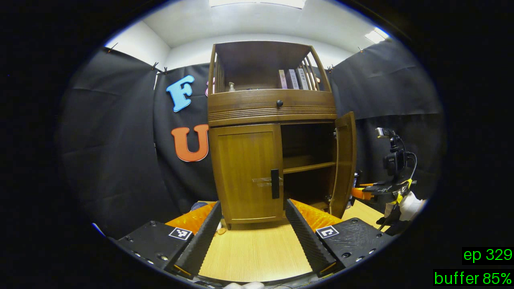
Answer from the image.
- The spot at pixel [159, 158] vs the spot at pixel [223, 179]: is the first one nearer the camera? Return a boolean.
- false
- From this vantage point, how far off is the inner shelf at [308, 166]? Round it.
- roughly 20 in
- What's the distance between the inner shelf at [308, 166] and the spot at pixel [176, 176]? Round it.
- roughly 37 in
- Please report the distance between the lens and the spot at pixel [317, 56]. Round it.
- roughly 19 in
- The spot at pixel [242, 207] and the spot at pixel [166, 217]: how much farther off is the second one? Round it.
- roughly 7 in
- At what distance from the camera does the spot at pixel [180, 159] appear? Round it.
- roughly 34 in
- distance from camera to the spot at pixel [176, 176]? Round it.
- roughly 34 in
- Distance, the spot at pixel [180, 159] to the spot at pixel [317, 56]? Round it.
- roughly 47 in
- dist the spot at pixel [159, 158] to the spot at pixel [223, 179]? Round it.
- roughly 28 in
